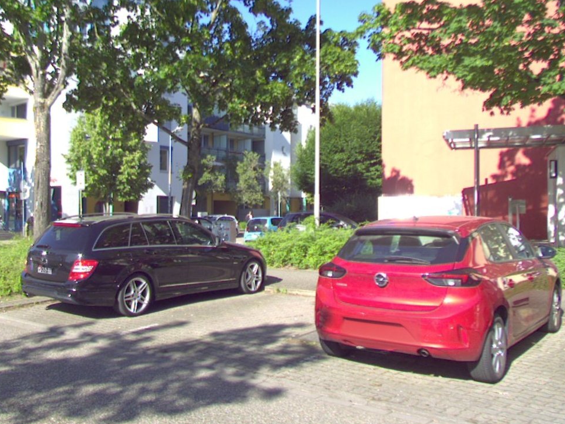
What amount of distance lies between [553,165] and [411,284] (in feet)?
44.7

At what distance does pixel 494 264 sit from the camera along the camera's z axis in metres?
5.55

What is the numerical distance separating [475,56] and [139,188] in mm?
25674

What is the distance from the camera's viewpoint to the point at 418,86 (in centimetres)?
2385

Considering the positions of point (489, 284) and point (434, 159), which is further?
point (434, 159)

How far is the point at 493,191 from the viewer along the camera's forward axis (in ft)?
73.4

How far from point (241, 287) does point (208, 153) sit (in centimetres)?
3720

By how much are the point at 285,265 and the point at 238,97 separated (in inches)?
244

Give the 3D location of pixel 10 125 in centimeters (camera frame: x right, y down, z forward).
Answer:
(-1807, -563, 3668)

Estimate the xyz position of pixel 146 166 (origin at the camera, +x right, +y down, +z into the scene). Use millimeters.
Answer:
(-8068, -2614, 33738)

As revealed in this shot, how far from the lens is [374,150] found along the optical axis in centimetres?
2715

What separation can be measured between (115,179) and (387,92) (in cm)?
1646

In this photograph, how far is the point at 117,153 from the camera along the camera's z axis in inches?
1249

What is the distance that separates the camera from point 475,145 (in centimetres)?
2057

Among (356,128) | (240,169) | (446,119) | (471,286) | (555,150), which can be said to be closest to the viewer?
(471,286)

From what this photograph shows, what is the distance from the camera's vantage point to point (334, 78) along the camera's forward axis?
17.7 metres

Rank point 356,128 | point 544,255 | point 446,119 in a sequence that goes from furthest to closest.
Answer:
point 356,128 > point 446,119 > point 544,255

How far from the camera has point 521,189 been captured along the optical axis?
71.8ft

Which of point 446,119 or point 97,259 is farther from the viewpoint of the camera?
point 446,119

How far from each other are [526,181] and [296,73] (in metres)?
10.9

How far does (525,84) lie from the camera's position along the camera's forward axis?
11926 millimetres

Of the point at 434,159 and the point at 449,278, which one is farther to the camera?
the point at 434,159

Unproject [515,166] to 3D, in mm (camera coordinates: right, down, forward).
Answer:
(8122, -1566, 21977)
